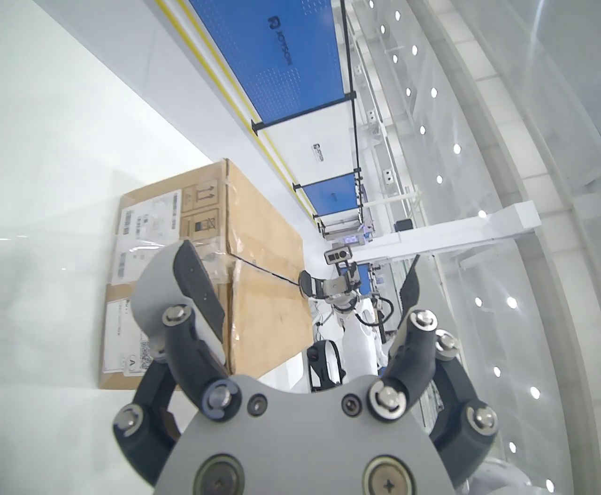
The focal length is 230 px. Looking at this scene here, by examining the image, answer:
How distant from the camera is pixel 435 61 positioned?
7.250 m

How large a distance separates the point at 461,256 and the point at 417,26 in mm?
8380

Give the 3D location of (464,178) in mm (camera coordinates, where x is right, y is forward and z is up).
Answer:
(5085, 7010, 2222)

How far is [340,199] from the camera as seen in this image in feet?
14.732

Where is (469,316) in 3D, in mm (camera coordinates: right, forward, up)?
(5296, 7075, -2234)

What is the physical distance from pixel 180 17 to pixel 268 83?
0.795m

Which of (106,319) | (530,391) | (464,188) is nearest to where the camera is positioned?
(106,319)

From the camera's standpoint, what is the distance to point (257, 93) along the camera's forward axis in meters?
2.115

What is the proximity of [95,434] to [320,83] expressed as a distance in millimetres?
2606

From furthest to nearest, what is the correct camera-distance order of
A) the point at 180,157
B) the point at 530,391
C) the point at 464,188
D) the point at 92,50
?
the point at 464,188 > the point at 530,391 > the point at 92,50 > the point at 180,157

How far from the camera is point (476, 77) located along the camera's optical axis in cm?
620.1

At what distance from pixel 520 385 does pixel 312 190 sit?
749.3 centimetres

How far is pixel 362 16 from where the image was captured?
25.896ft

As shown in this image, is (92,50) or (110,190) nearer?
(110,190)

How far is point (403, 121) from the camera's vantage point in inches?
325.11

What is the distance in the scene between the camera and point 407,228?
712.1 centimetres

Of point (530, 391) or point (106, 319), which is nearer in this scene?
point (106, 319)

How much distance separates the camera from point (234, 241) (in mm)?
239

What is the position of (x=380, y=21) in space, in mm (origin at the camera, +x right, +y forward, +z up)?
(2838, 8030, 8697)

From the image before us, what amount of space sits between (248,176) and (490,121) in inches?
297.78

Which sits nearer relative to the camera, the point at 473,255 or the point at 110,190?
the point at 110,190

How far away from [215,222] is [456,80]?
10.005m

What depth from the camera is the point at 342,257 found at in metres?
0.558
